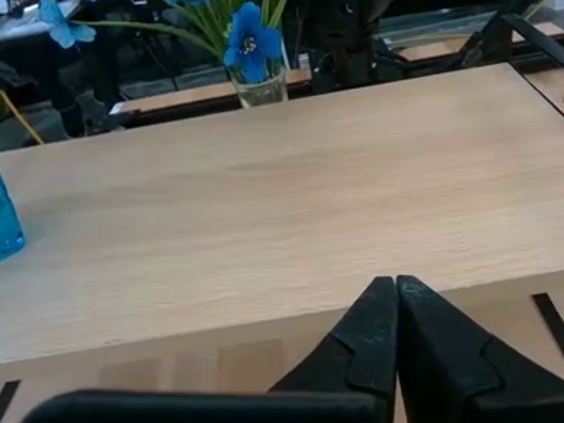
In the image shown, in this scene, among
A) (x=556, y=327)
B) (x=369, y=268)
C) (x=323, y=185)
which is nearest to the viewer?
(x=369, y=268)

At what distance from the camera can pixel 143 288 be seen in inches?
8.39

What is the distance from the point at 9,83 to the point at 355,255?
7.445 feet

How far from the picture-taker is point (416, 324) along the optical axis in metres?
0.079

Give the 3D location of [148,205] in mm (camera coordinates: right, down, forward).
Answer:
(-71, -3, 266)

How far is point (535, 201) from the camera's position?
201mm

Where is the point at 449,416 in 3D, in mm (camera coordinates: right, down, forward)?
(23, 29, 63)

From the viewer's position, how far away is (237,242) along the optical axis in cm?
22.5

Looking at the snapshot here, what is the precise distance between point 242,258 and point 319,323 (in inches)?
2.00

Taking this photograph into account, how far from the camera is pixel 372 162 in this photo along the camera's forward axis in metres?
0.254

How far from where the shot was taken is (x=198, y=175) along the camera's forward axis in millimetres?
281

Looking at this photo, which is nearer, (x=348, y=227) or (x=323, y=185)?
(x=348, y=227)

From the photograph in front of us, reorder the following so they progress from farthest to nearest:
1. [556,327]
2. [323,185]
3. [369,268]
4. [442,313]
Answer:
1. [556,327]
2. [323,185]
3. [369,268]
4. [442,313]

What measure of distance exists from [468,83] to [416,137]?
0.077m

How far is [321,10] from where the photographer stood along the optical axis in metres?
0.578

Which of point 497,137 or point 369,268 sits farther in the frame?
point 497,137

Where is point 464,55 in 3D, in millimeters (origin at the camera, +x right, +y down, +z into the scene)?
(248, -211, 616)

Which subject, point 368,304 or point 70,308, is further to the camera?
point 70,308

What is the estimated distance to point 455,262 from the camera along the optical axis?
183 millimetres

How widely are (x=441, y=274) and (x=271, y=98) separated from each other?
0.258 m

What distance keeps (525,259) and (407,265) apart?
0.046m

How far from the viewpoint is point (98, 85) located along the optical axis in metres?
2.285

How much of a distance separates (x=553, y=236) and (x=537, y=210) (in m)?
0.018
